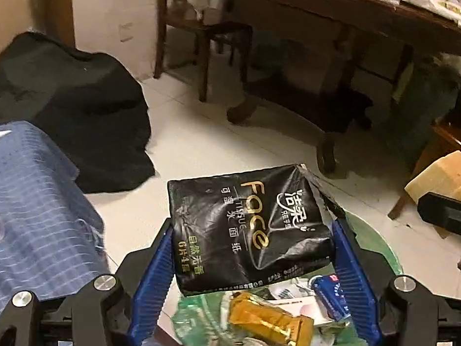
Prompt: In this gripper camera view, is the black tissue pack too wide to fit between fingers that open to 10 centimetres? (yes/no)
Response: no

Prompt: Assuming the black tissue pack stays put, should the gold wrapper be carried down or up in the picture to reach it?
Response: up

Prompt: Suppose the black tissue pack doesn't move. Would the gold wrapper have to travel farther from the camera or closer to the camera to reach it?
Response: closer

